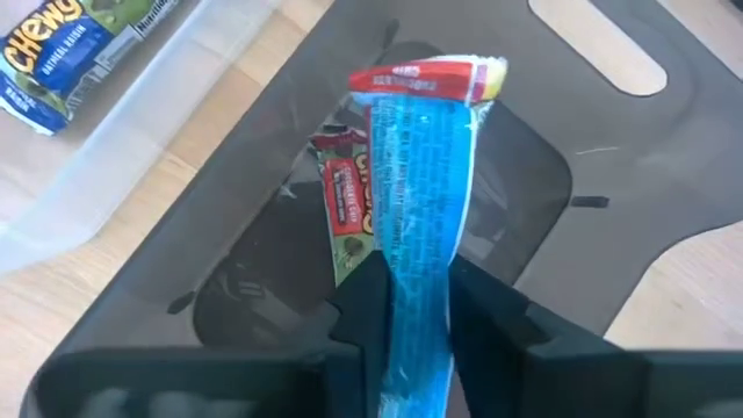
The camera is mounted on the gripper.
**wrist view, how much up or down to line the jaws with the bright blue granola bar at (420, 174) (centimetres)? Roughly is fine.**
up 3 centimetres

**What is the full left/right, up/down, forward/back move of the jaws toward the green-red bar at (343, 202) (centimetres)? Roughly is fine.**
left 2 centimetres, up 1 centimetre, forward 4 centimetres

